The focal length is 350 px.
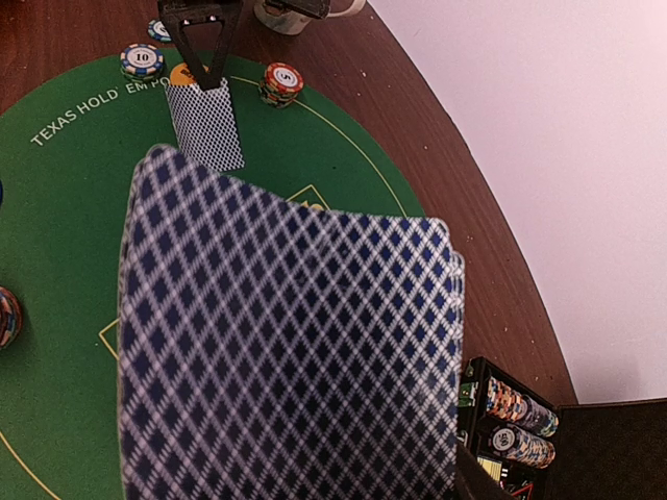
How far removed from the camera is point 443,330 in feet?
0.22

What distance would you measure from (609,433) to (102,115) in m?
0.67

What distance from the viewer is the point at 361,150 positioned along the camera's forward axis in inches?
15.39

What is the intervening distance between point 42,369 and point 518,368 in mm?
526

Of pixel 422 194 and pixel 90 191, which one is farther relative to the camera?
pixel 422 194

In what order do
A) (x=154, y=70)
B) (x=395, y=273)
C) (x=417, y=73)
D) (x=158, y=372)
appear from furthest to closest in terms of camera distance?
(x=417, y=73) > (x=154, y=70) > (x=395, y=273) > (x=158, y=372)

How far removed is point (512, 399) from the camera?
13.33 inches

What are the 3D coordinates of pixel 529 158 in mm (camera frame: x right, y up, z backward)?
(313, 144, -509)

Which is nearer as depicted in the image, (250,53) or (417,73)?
(250,53)

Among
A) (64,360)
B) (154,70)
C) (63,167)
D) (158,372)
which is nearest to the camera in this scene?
(158,372)

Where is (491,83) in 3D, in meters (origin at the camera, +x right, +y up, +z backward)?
(0.256, 0.273, -0.512)

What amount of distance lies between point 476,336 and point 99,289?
393 millimetres

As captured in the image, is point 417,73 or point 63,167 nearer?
point 63,167

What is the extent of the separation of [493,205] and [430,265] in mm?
540

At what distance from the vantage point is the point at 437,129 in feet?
1.73

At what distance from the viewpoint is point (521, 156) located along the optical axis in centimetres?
51.9

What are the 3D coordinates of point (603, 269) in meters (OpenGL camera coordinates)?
(0.434, -0.037, -0.465)

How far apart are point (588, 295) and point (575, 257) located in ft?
0.23

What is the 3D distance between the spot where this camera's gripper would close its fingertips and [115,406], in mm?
168

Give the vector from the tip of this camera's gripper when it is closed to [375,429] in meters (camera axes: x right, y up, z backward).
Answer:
(0.005, 0.022, 0.034)

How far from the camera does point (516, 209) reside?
552mm

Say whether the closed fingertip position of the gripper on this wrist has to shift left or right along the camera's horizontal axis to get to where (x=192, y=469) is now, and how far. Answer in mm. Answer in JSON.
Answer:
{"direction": "left", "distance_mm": 22}

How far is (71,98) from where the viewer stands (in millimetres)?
215

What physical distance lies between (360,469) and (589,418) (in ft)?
1.66

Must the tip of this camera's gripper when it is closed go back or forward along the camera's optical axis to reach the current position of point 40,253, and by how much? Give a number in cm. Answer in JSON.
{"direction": "forward", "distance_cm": 8.3}

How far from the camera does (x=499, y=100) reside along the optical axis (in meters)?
0.51

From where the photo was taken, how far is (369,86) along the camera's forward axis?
45.9 cm
